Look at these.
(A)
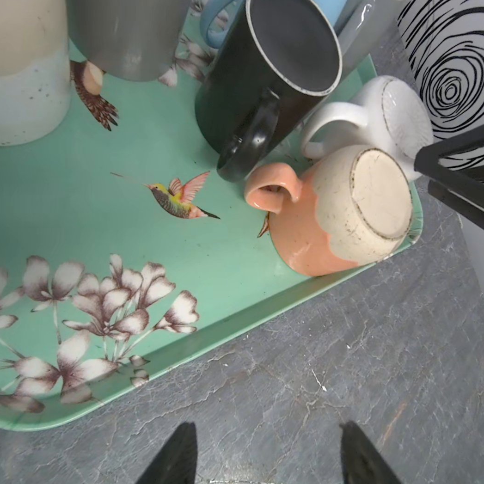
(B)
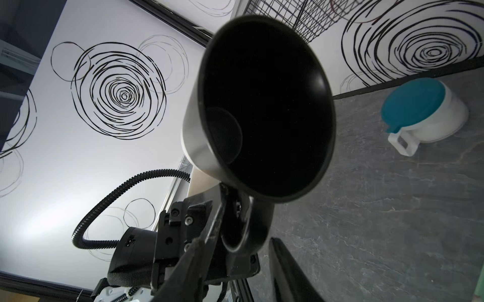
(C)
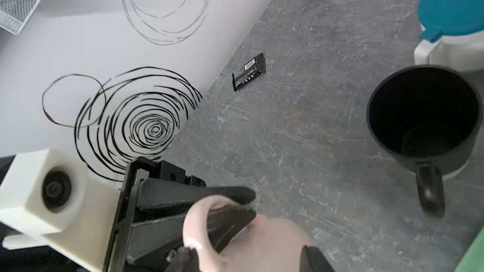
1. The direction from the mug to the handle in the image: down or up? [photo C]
down
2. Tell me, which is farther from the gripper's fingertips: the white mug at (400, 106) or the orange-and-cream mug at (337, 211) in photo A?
the white mug
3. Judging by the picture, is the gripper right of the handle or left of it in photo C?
left
